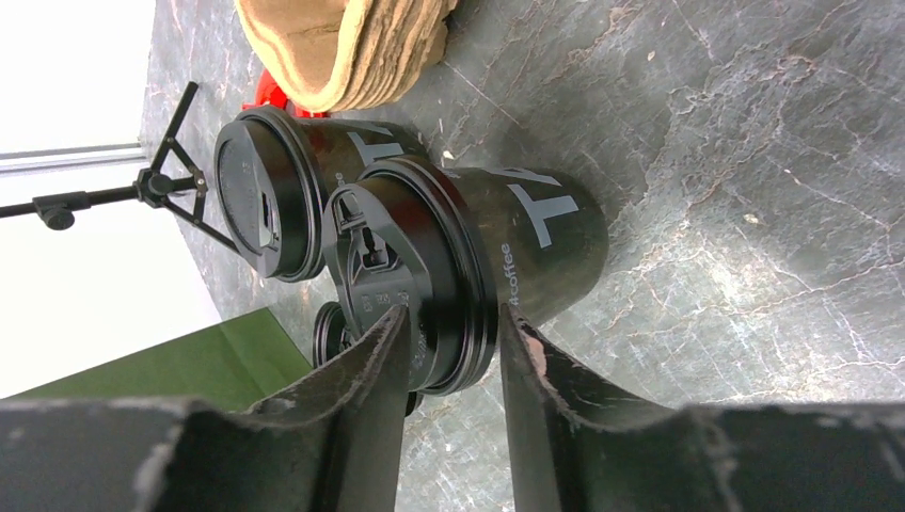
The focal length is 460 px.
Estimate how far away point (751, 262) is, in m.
0.179
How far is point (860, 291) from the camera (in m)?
0.158
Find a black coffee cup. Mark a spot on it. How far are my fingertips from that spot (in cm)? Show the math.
Where the fingertips would meet: at (453, 315), depth ≈ 14.9 cm
Black coffee cup: at (454, 240), depth ≈ 14.5 cm
Ahead = object depth - fingertip depth = 14.5 - 14.9 = -0.4 cm
Right of the fingertips ≈ 0.0 cm
Down from the fingertips ≈ -2.4 cm
Total distance = √(ahead² + right² + down²) = √((-0.4)² + 0.0² + (-2.4)²) = 2.4 cm
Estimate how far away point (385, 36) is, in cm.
18.4
